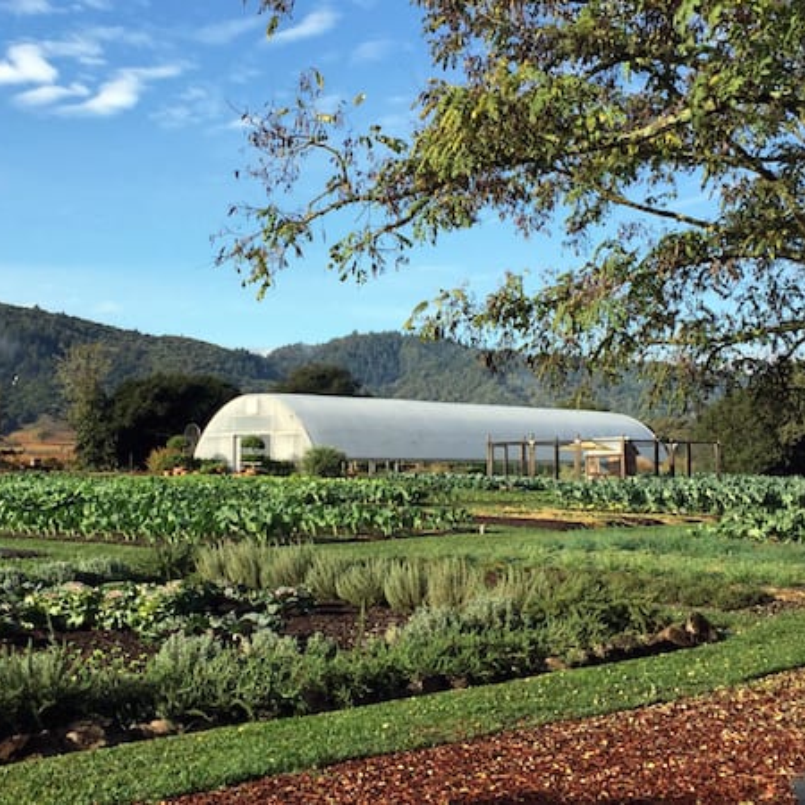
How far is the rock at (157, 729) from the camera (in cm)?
623.4
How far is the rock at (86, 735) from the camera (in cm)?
596.9
